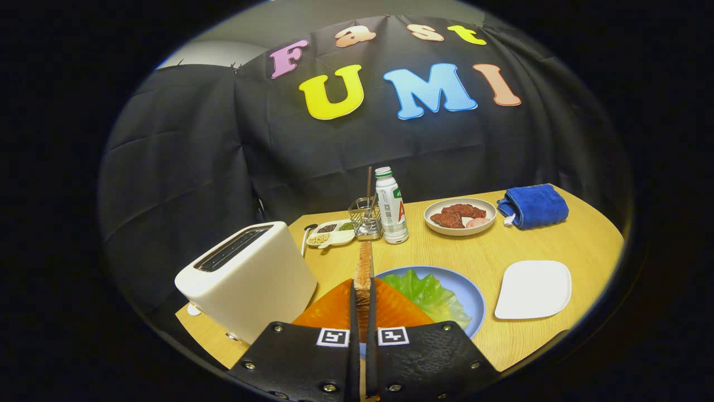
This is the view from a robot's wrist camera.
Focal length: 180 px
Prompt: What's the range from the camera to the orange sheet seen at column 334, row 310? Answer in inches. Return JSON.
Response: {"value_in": 3.6}

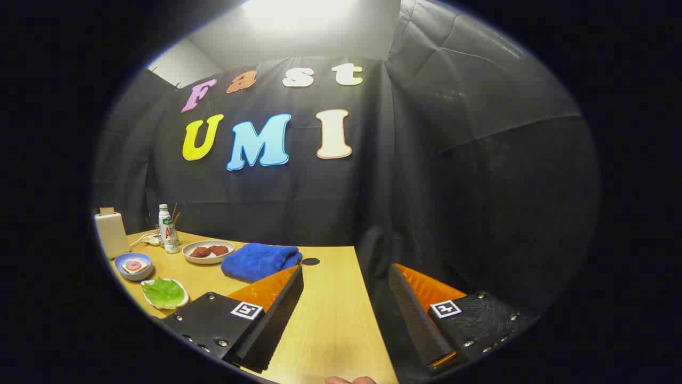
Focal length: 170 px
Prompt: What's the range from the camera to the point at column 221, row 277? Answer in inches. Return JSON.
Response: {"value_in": 13.5}

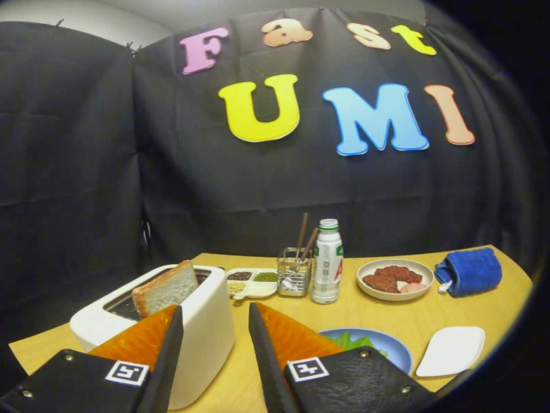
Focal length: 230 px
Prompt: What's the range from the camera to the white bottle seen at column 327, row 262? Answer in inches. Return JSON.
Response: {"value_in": 17.8}

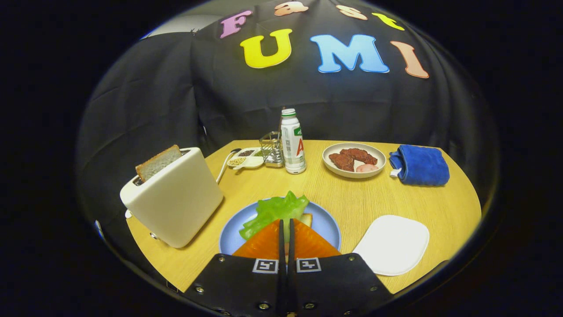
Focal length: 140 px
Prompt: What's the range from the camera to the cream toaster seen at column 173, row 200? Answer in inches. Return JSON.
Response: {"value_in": 7.7}

